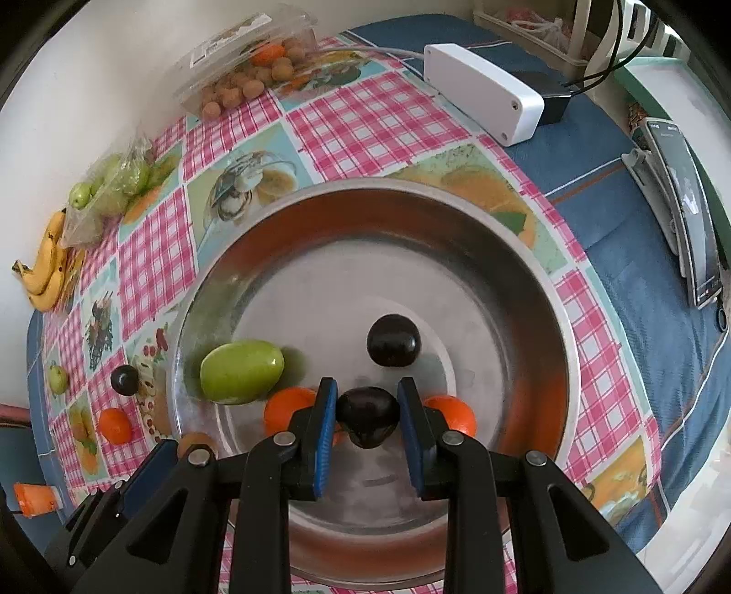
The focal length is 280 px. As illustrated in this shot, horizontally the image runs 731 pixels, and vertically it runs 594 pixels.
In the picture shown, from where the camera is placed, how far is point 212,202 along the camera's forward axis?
8.14 inches

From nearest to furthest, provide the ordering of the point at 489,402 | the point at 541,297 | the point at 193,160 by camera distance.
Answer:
1. the point at 541,297
2. the point at 489,402
3. the point at 193,160

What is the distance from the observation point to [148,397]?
7.25 inches

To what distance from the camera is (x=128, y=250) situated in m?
0.23

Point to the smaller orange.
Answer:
(452, 414)

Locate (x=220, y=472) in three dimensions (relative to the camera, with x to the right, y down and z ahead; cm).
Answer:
(-4.3, 4.8, 6.6)

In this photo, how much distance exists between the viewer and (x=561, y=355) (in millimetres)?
108

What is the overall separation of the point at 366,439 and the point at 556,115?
285 millimetres

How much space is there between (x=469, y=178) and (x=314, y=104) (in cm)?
16.5

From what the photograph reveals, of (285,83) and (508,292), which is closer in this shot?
(508,292)

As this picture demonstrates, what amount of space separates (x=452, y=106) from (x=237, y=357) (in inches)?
9.92

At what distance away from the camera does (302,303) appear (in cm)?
16.9

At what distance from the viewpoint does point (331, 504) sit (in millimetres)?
141

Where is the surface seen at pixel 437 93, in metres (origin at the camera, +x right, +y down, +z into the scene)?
(0.066, -0.199, 0.189)

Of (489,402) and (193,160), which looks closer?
(489,402)

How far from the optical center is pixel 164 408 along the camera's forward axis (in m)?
0.18

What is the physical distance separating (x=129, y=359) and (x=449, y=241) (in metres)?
0.29

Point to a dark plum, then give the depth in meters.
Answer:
(368, 416), 0.110 meters

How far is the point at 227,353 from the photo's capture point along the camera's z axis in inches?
5.52

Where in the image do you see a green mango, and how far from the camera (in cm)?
(241, 371), 13.6 cm
